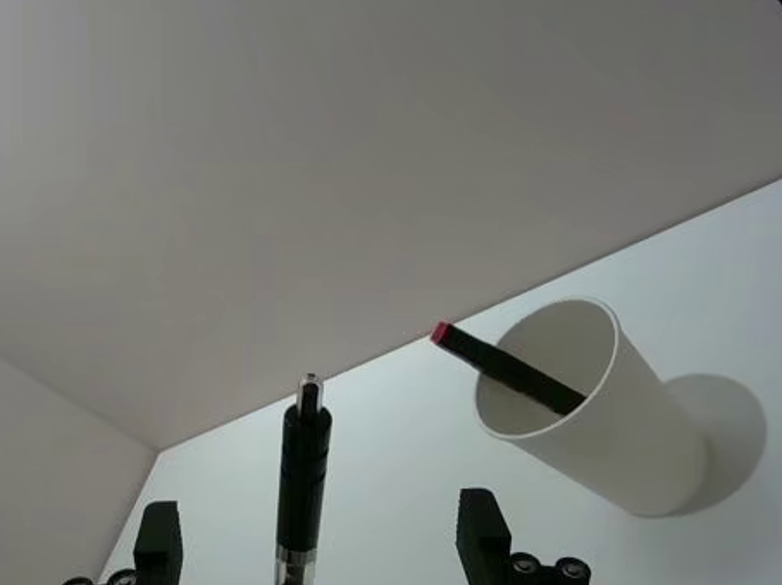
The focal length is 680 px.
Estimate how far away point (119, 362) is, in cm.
87.9
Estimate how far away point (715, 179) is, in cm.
46.6
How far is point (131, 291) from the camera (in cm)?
75.2
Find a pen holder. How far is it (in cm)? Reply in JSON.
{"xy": [608, 422], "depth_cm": 32.1}
